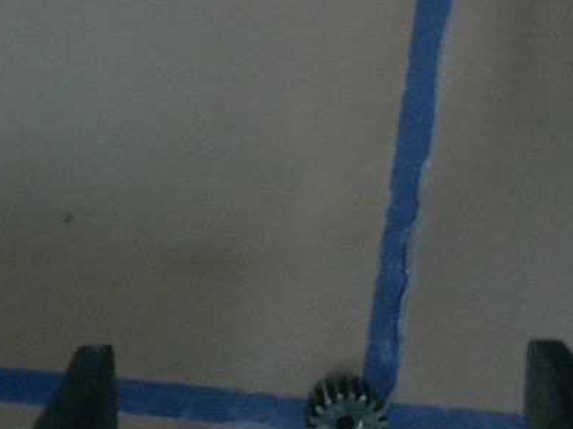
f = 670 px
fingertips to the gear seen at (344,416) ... 38 millimetres.
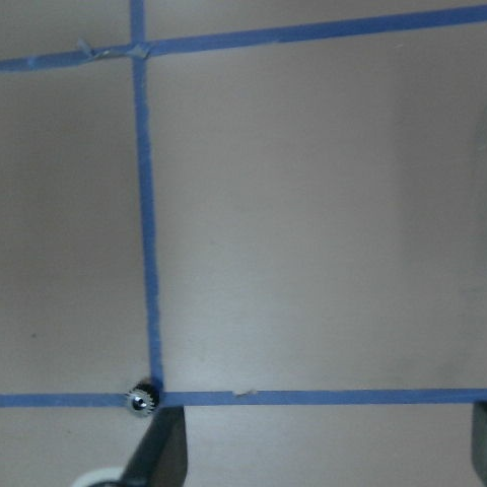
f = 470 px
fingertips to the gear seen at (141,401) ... 217 millimetres.
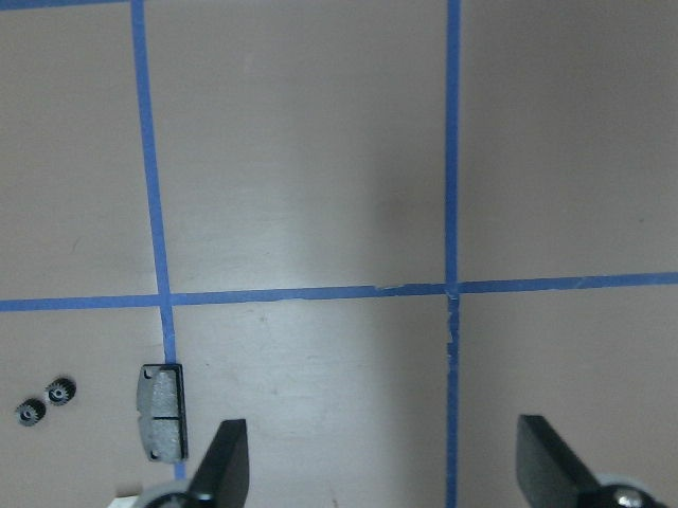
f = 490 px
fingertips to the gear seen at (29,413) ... 398 millimetres.
